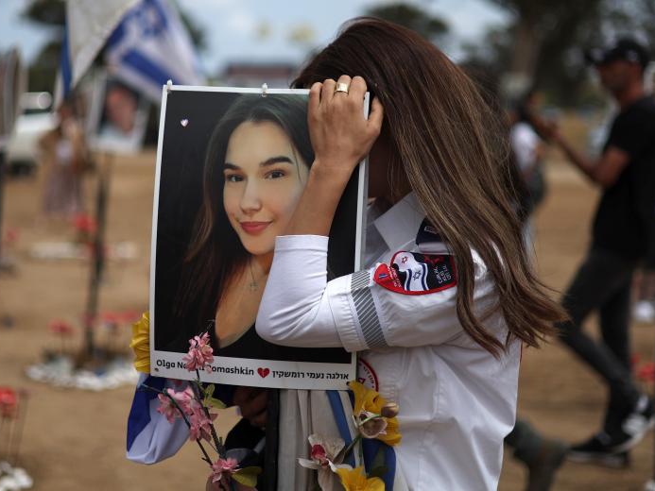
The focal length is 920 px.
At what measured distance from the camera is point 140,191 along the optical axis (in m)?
21.1

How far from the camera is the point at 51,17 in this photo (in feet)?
163

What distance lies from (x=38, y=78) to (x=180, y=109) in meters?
36.1

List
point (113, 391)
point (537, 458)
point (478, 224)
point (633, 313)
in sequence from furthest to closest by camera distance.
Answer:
point (633, 313), point (113, 391), point (537, 458), point (478, 224)

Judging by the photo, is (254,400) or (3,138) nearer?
(254,400)

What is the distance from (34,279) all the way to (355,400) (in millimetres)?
8802

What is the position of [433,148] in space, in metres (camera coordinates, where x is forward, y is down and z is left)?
(1.67, -0.18, -0.19)

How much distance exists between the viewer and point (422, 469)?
168 cm

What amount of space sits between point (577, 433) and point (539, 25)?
33.1 metres

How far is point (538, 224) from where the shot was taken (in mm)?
16060

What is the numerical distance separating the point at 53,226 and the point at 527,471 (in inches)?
471

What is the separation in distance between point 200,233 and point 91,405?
3877 millimetres

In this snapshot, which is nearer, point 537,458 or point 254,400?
point 254,400

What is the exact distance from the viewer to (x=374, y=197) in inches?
73.1

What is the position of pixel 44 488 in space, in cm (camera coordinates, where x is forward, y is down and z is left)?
(396, 105, 122)

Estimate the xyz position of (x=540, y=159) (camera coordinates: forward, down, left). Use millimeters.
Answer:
(6889, -646, -1589)

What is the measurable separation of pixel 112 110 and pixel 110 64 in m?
2.31

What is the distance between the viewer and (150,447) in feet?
6.09

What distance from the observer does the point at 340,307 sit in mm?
1597

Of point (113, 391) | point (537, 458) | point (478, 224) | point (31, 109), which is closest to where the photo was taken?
point (478, 224)

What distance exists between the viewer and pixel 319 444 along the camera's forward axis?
1.66 meters

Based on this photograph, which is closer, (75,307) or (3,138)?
(3,138)

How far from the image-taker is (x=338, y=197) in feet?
5.33
